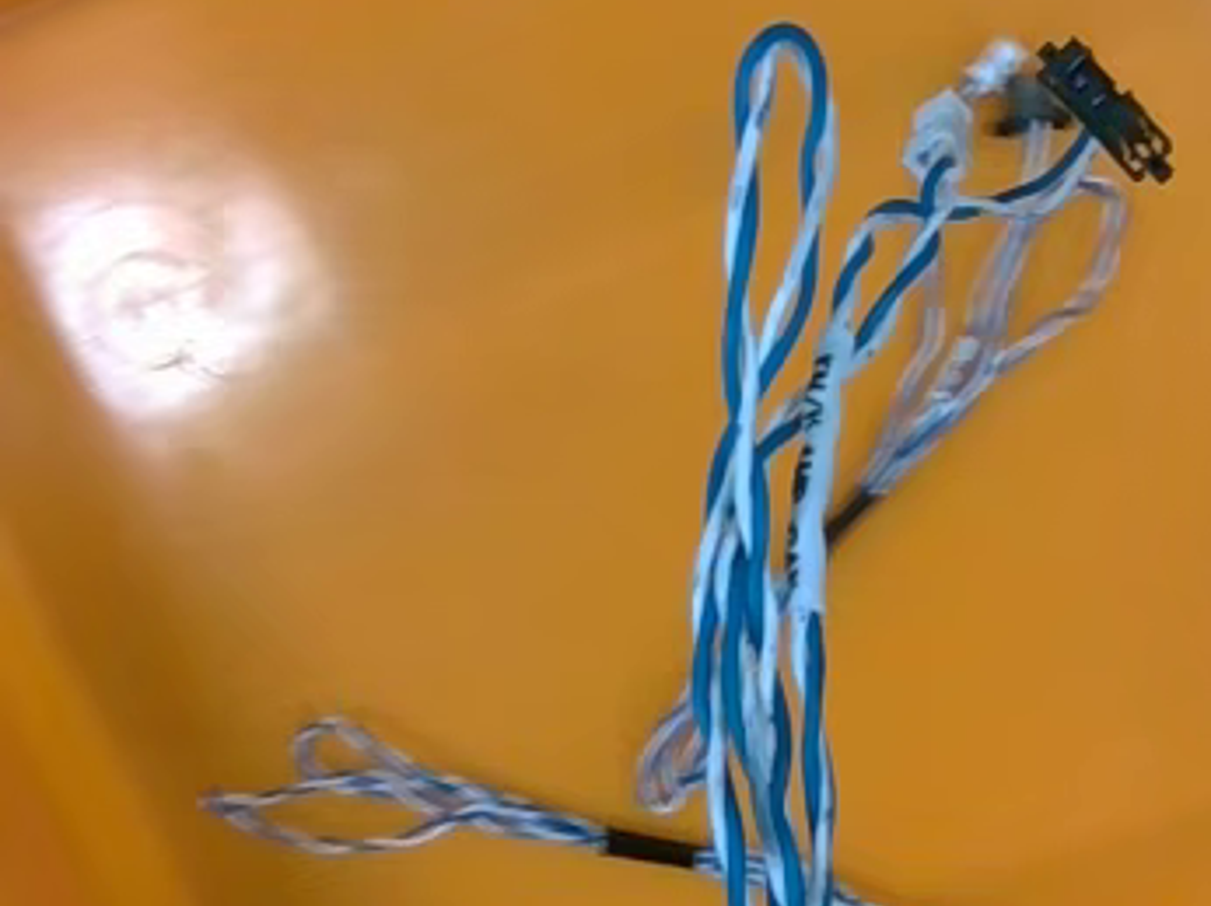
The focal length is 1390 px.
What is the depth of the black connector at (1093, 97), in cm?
24.4
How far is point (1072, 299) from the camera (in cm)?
25.0
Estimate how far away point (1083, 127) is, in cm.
24.1
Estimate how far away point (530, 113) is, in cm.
24.4
